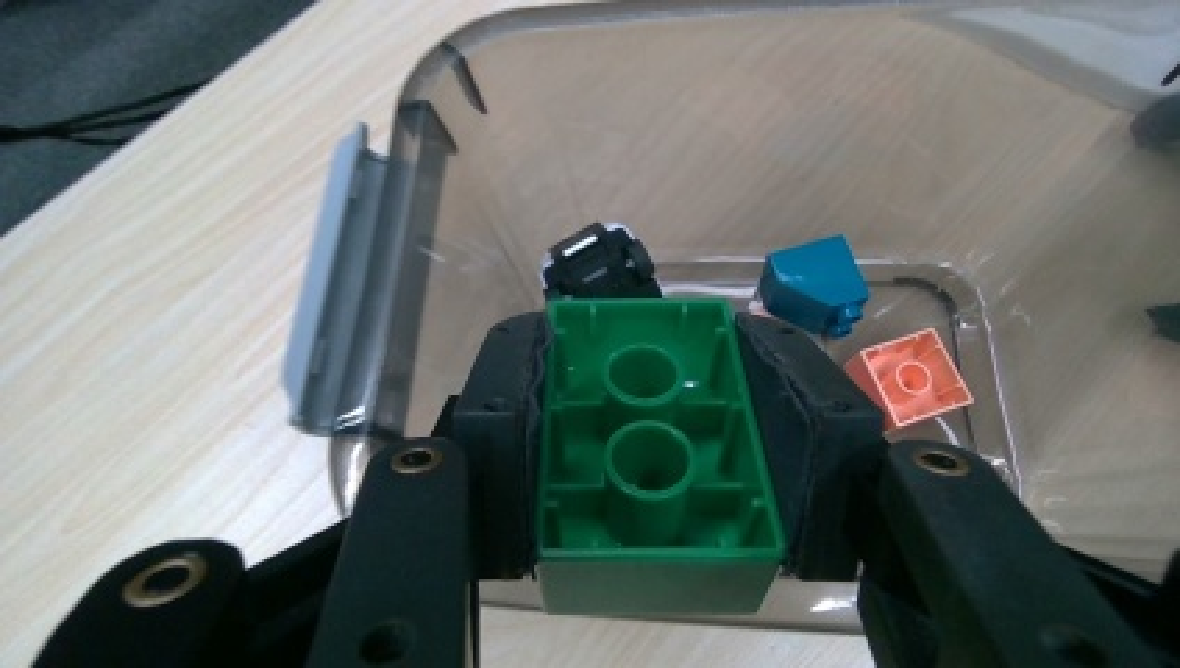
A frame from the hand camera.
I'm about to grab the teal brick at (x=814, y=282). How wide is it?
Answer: I'd estimate 0.039 m.
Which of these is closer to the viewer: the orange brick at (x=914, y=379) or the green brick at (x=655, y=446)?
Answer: the green brick
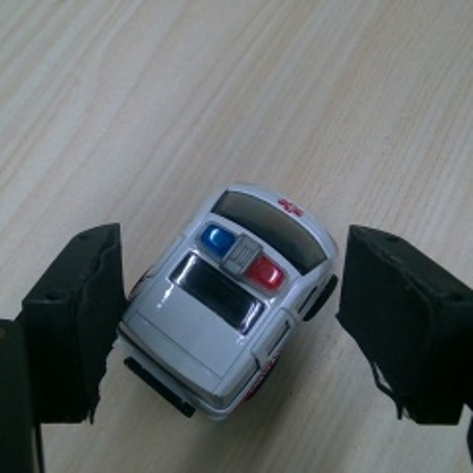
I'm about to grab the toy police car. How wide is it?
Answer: I'd estimate 0.034 m.
